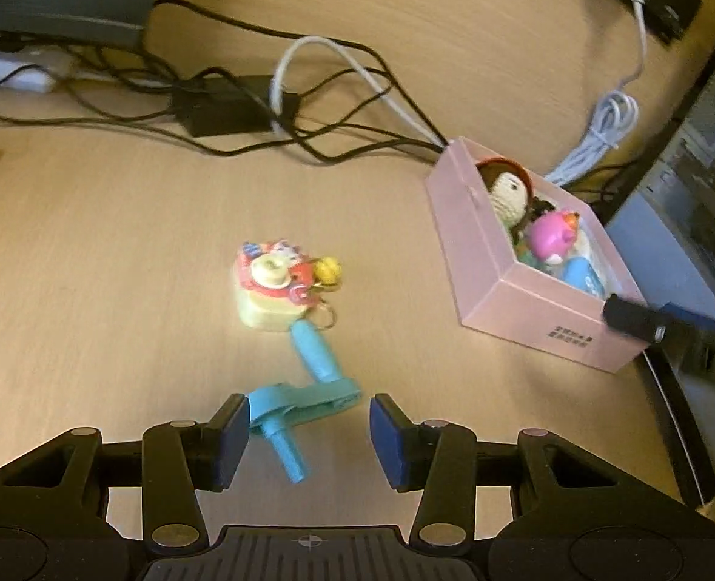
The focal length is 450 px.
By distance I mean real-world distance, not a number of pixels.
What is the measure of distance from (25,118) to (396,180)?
1.168 ft

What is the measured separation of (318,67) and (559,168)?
0.323 m

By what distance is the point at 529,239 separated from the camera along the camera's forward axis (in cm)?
36.7

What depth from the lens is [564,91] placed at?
473mm

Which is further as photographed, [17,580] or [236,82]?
[236,82]

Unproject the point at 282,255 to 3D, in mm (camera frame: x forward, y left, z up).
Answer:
(274, 45, 21)

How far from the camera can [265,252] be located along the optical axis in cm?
27.3

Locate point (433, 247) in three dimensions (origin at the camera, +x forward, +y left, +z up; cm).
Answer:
(39.8, -6.7, 3.8)

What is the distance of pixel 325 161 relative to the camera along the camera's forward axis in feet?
1.325

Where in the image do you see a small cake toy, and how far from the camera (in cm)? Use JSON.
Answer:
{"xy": [276, 282], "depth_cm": 25.7}

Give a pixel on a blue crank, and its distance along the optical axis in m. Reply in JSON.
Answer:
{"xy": [300, 403], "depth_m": 0.211}

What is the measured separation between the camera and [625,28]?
409mm

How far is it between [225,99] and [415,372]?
26.8 cm

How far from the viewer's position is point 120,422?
0.184m

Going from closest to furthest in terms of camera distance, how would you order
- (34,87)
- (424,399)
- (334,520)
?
1. (334,520)
2. (424,399)
3. (34,87)

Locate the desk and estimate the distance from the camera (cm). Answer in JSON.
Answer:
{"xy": [64, 287], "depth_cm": 21.4}

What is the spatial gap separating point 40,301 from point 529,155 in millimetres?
541

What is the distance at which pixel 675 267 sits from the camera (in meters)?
0.411

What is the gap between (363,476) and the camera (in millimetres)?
222

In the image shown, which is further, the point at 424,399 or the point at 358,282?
the point at 358,282
